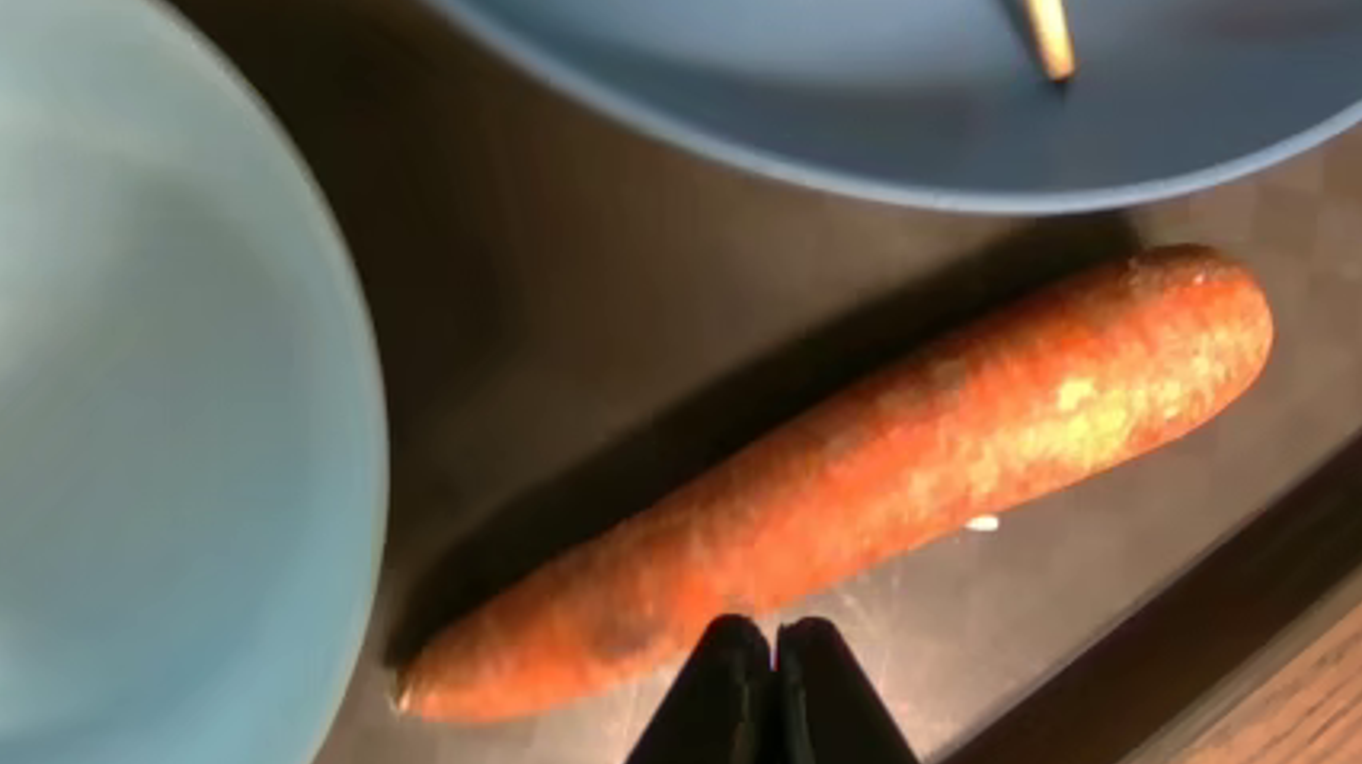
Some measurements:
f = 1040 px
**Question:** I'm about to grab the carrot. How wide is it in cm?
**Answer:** 2.2 centimeters

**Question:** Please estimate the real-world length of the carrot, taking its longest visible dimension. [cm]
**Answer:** 13.3 centimeters

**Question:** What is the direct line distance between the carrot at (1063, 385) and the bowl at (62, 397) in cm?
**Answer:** 13.6 centimeters

